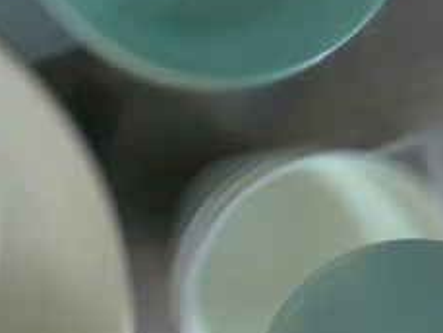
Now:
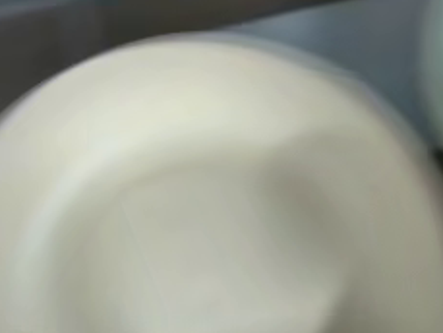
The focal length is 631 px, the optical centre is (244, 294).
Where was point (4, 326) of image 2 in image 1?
out of view
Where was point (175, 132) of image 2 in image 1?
out of view
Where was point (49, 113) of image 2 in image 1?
out of view
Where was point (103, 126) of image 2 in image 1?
out of view
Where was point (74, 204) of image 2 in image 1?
out of view
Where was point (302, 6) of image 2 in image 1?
out of view
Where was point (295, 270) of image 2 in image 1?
out of view
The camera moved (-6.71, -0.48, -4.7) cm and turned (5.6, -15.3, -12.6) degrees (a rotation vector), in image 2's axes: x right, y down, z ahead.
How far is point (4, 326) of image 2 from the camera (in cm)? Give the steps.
Same point in image 1: out of view, so can't triangulate
Estimated depth ≈ 26.8 cm
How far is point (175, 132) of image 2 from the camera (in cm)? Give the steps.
Same point in image 1: out of view, so can't triangulate
Estimated depth ≈ 26.0 cm
